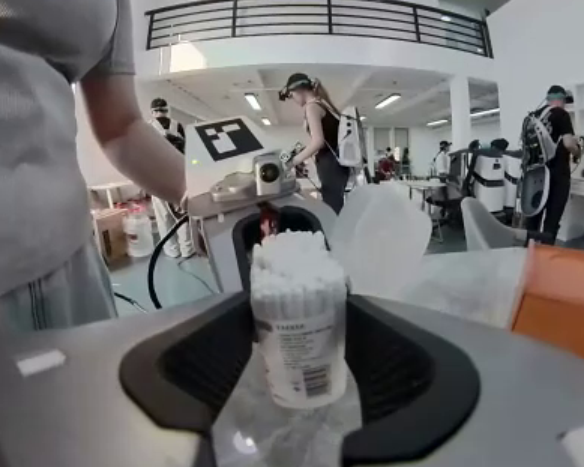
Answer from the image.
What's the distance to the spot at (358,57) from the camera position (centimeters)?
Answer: Roughly 250.1 cm
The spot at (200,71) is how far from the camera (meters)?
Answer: Roughly 2.623 m
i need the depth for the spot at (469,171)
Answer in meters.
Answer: Roughly 2.197 m
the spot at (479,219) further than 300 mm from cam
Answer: Yes
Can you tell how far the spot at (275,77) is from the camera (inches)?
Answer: Roughly 138.1 in
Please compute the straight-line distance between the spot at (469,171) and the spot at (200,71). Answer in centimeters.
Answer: Roughly 388.3 cm
